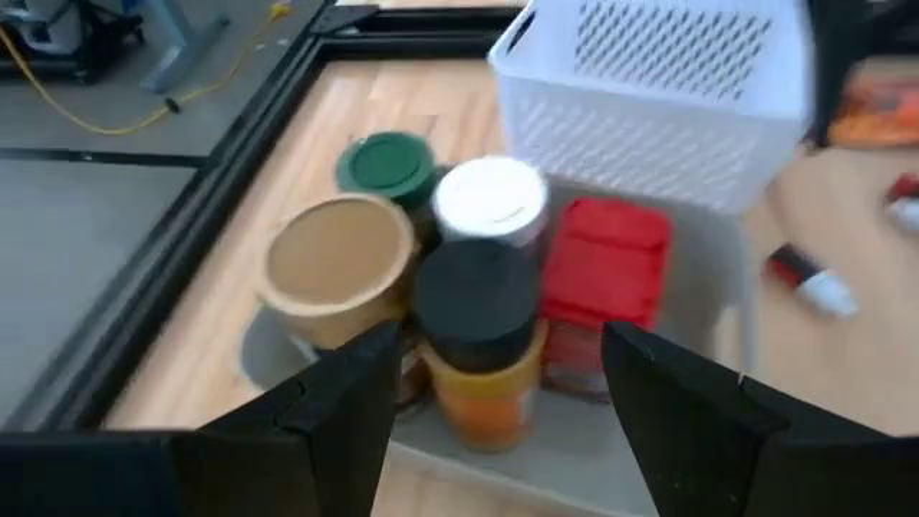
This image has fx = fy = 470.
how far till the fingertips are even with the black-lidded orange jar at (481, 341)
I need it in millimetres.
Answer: 33
